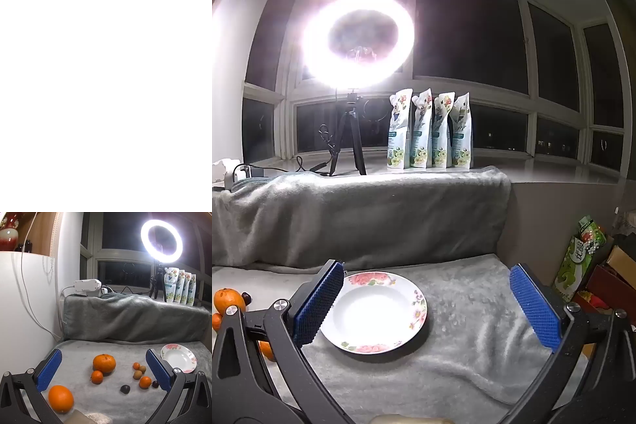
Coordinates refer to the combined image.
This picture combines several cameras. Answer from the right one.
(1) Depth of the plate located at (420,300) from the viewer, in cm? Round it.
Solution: Somewhere near 31 centimetres.
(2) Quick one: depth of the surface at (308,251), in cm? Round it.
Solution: Looks like 38 centimetres.
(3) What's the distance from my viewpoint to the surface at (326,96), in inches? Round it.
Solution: Close to 34 inches.
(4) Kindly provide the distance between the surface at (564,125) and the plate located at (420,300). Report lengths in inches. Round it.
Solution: The distance is about 68 inches.
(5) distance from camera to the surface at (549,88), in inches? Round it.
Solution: It's roughly 43 inches from the lens.
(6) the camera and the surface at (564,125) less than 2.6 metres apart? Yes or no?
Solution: yes
